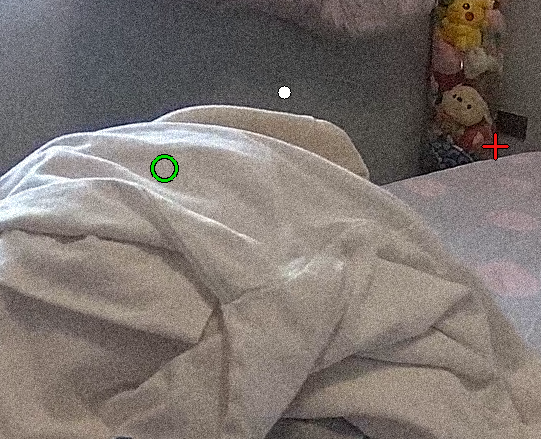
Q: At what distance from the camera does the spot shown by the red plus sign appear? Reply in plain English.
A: 2018 mm.
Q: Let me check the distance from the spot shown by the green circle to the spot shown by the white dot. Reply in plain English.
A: ~1396 mm
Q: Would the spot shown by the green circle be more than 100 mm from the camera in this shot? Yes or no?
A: yes
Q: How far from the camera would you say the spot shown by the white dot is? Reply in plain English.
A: Around 1590 mm.
